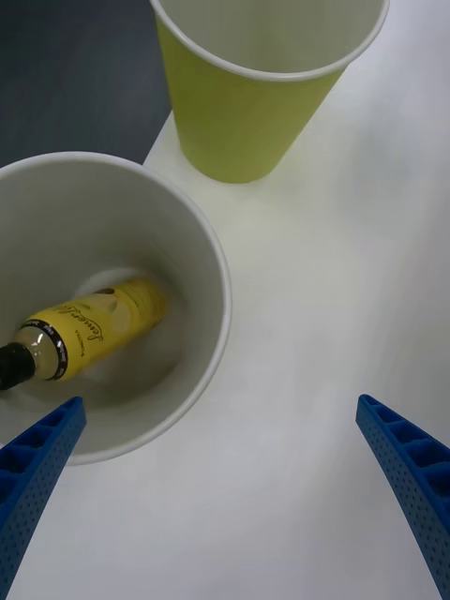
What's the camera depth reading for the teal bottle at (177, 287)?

not found

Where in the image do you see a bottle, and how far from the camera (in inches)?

(86, 329), 12.6 inches

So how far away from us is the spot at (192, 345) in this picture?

16.0 inches

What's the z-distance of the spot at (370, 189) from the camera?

21.0 inches

